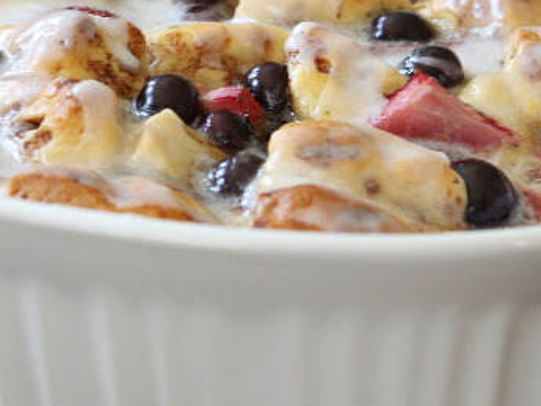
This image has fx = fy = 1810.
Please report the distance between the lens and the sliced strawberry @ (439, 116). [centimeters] The camera is 40.1 cm from the sliced strawberry @ (439, 116).
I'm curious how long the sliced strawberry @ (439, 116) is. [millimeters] Approximately 31 mm.
